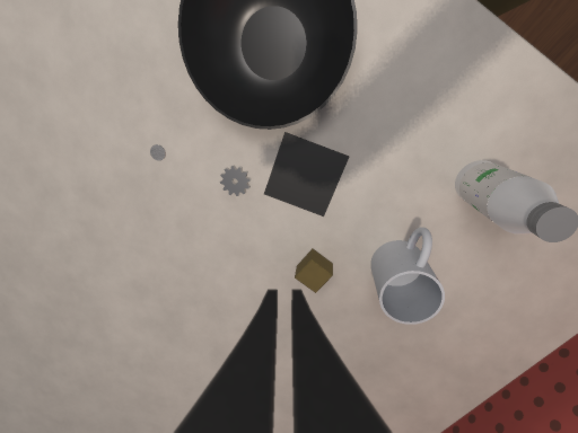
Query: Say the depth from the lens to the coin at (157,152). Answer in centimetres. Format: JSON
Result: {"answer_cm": 41}
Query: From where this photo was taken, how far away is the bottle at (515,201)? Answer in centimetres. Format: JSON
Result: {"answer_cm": 28}
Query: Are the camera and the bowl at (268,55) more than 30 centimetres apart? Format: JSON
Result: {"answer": true}
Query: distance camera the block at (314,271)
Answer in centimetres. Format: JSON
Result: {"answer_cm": 41}
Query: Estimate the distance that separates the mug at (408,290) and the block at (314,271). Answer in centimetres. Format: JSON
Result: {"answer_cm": 13}
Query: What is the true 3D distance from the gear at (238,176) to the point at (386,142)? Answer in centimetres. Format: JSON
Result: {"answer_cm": 19}
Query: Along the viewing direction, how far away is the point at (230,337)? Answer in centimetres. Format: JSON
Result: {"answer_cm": 51}
